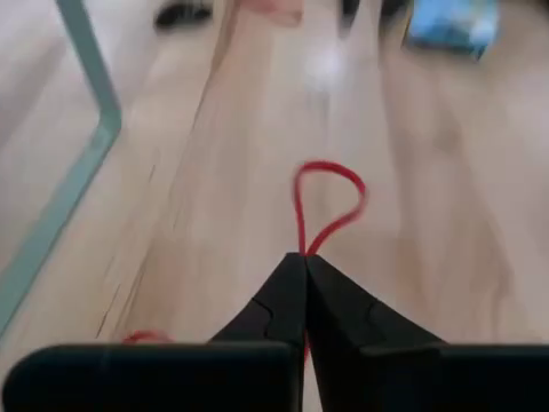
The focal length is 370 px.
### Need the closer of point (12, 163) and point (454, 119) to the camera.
Point (12, 163).

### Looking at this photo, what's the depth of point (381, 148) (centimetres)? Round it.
25cm.

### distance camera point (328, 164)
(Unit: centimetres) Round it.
23cm.

